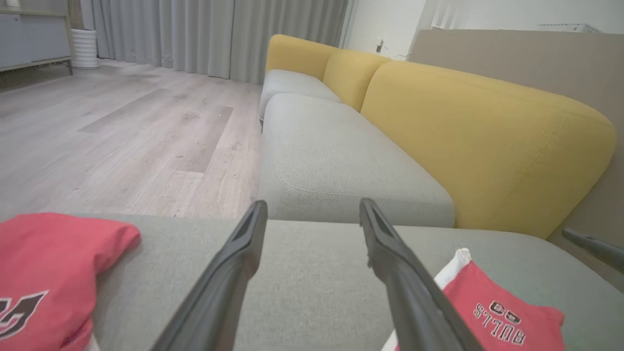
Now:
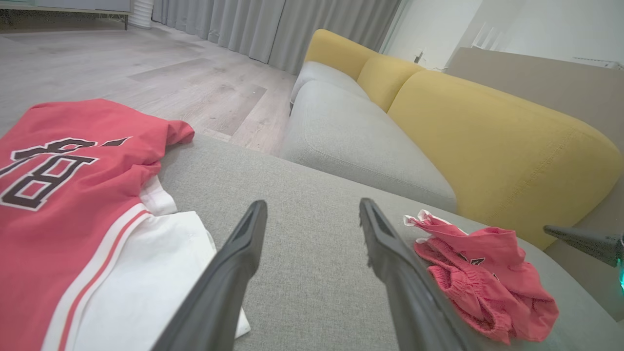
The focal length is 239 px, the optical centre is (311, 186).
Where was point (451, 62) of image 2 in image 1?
[414, 47]
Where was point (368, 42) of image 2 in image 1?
[326, 38]
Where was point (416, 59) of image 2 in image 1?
[378, 49]
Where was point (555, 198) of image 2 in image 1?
[556, 185]
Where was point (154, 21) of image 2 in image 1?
[101, 58]
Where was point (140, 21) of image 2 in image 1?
[85, 62]
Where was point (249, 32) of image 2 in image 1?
[204, 50]
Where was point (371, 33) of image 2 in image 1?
[327, 29]
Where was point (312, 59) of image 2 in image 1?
[273, 67]
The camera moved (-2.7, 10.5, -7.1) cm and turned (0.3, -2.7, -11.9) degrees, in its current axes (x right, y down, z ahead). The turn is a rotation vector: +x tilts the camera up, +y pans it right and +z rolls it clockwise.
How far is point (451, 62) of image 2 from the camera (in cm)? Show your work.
In image 1: (414, 47)
Lens distortion: small
Corrected for the turn = (414, 47) rotated by (-0.3, 2.7, 11.9) degrees = (454, 71)
Parallax in y = 71 − 62 = 9 px, too small to triangulate
Depth by eye ≈ 168.0 cm
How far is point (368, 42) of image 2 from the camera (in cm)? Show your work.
In image 1: (326, 38)
Lens distortion: small
Corrected for the turn = (326, 38) rotated by (-0.3, 2.7, 11.9) degrees = (367, 46)
Parallax in y = 46 − 42 = 4 px, too small to triangulate
Depth by eye ≈ 340.6 cm
